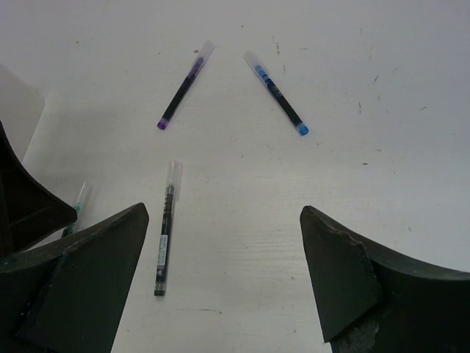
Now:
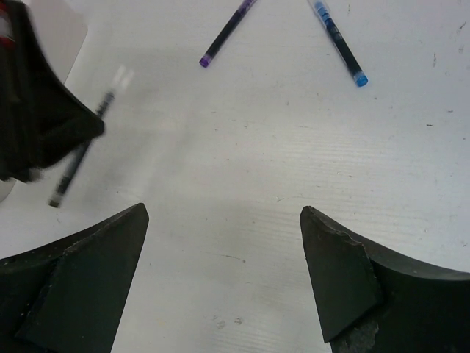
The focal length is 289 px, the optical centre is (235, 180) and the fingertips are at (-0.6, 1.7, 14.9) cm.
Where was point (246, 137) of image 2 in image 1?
[208, 192]
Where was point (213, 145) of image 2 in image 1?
[178, 202]
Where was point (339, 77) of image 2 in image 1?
[284, 129]
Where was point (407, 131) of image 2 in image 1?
[348, 171]
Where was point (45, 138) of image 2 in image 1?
[14, 225]
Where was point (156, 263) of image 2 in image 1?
[134, 328]
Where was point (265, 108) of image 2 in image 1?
[222, 162]
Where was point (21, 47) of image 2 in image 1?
out of view
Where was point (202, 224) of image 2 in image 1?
[176, 281]
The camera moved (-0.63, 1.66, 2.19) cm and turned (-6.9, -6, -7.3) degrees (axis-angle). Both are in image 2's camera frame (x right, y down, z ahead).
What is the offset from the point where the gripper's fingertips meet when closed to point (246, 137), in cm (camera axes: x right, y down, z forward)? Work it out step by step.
In image 1: (208, 192)
Lens distortion: small
Without the rotation = (208, 192) rotated by (6.9, 6, 7.3) degrees = (239, 156)
Disparity in y = 156 - 137 = 19 px
Pixels from centre = 156 - 180 = -24 px
Depth = (focal length * move down - pixels from centre * move ahead) / disparity = (289 * 1.66 - (-24) * 2.19) / 19 = (479.74 - (-52.56)) / 19 = 532.3 / 19 = 28.0 cm
Right of the camera = (x - centre x) * depth / focal length = (246 - 235) * 28.0 / 289 = 1.1 cm
Down from the camera = (y - centre y) * depth / focal length = (137 - 180) * 28.0 / 289 = -4.2 cm
Offset = (right, down, depth) - fingertips = (1.1, -4.2, 28.0) - (-0.6, 1.7, 14.9) = (1.7, -5.9, 13.1) cm
Between the fingers? no
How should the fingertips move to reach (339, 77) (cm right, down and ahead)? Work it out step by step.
In image 1: (284, 129)
Lens distortion: small
Without the rotation = (284, 129) rotated by (6.9, 6, 7.3) degrees = (326, 100)
Disparity in y = 100 - 77 = 23 px
Pixels from centre = 100 - 180 = -80 px
Depth = (focal length * move down - pixels from centre * move ahead) / disparity = (289 * 1.66 - (-80) * 2.19) / 23 = (479.74 - (-175.2)) / 23 = 654.94 / 23 = 28.5 cm
Right of the camera: about 10.4 cm
Down from the camera: about -10.3 cm
Offset = (right, down, depth) - fingertips = (10.4, -10.3, 28.5) - (-0.6, 1.7, 14.9) = (11.0, -12.0, 13.6) cm
Between the fingers? no
